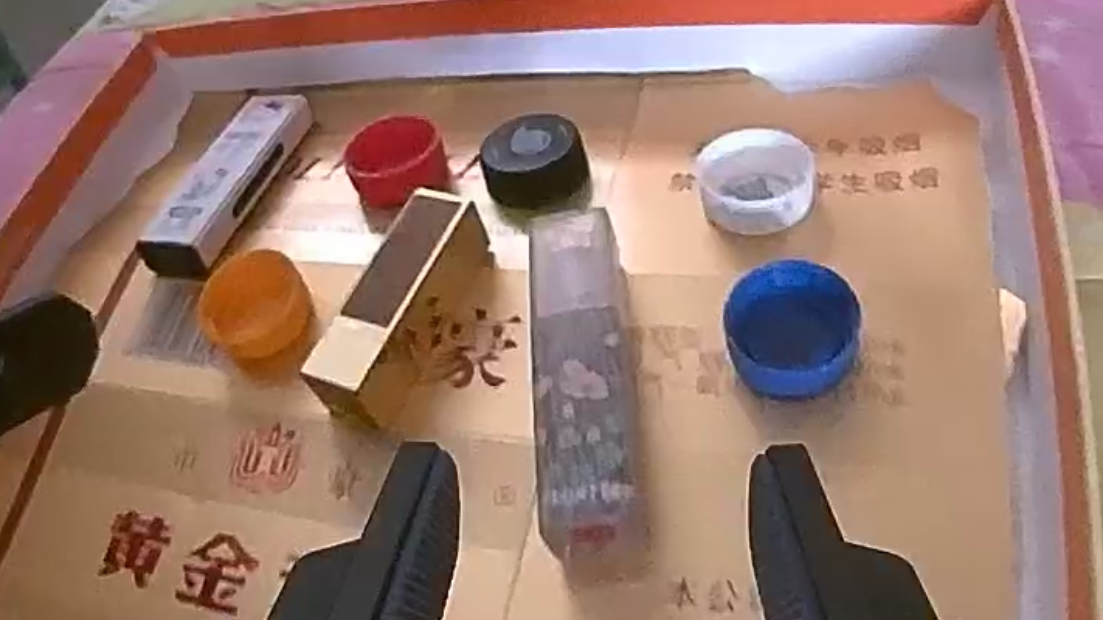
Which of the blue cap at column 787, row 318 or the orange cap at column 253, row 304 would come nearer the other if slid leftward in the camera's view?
The blue cap
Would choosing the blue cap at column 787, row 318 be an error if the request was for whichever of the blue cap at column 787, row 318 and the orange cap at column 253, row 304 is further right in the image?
No
